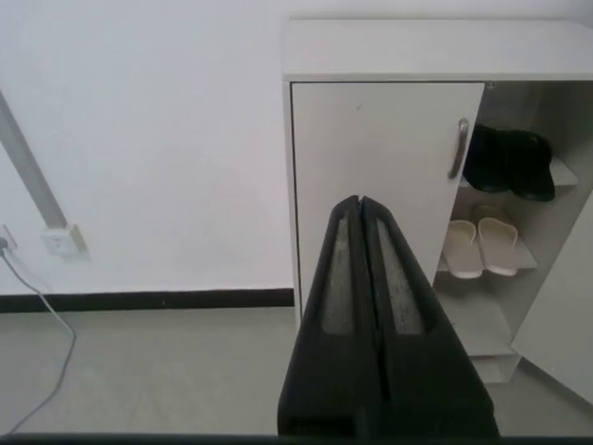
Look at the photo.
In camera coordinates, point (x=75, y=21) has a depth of 68 cm.
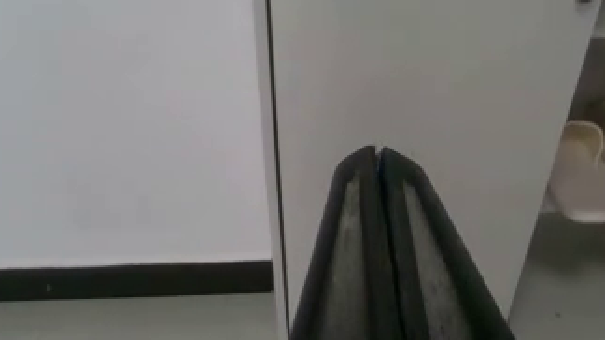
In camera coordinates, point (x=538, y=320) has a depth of 76 cm.
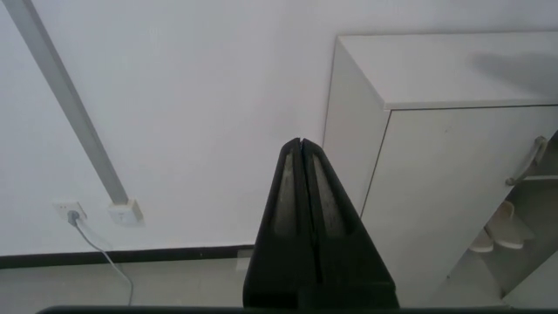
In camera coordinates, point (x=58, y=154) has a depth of 67 cm.
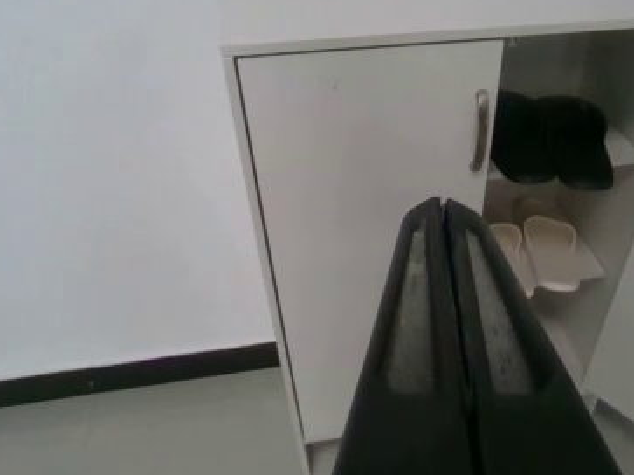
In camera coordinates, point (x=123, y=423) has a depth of 106 cm.
